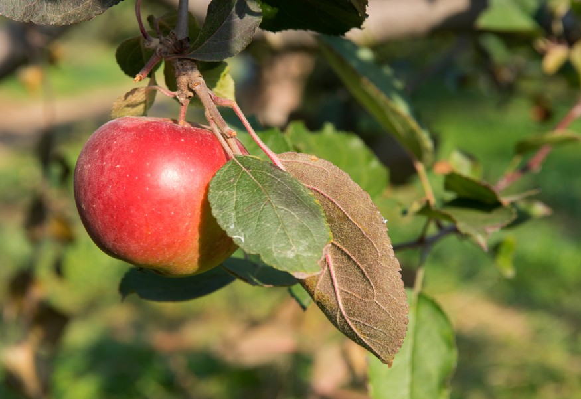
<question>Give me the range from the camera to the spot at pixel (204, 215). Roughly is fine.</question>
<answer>39 centimetres.</answer>
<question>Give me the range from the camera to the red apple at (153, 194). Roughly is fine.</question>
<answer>38 centimetres.</answer>
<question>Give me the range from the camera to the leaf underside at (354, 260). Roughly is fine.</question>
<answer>38 centimetres.</answer>
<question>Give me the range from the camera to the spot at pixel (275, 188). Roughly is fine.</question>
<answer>37 centimetres.</answer>
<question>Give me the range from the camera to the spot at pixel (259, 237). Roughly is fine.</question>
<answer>36 centimetres.</answer>
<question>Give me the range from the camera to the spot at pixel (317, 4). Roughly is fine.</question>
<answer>42 centimetres.</answer>
